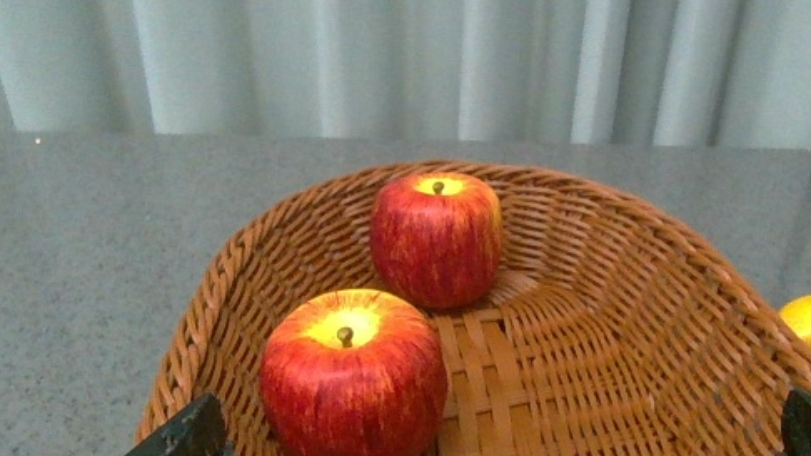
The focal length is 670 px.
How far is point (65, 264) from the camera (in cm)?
42.5
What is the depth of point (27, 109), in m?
0.637
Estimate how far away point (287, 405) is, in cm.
23.6
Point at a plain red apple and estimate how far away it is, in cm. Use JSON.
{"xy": [352, 373], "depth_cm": 23.4}
